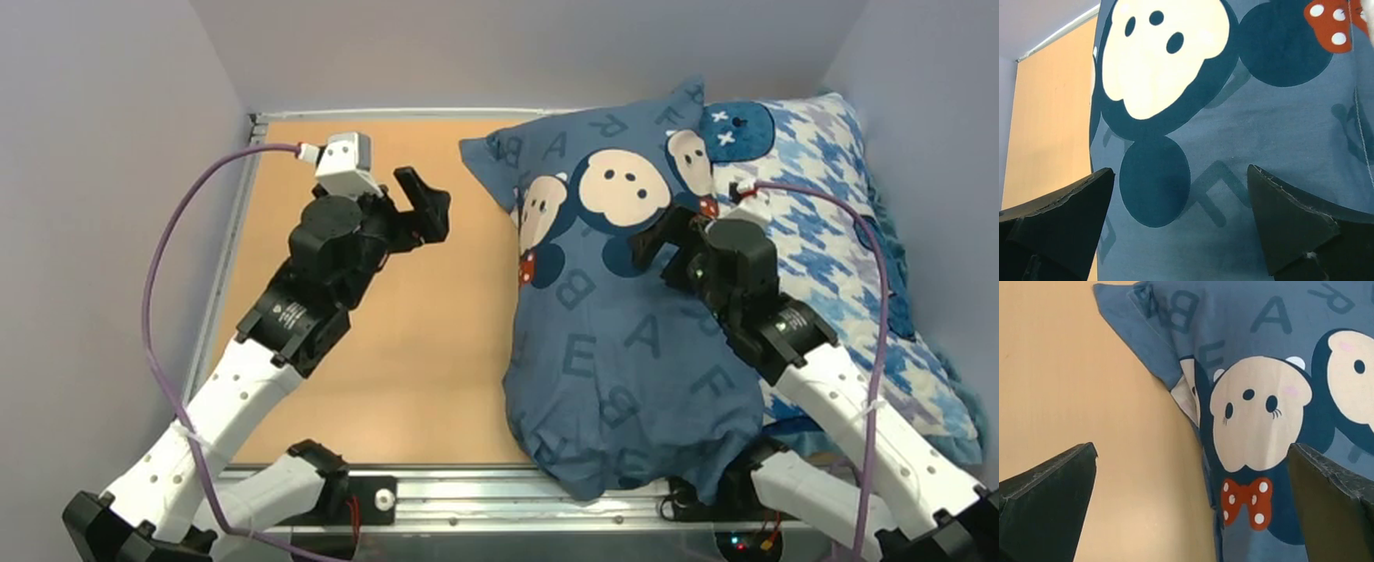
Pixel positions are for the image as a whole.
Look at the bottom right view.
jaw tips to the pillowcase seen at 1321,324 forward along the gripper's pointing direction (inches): 10.3
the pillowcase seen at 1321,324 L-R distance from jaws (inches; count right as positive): +5.7
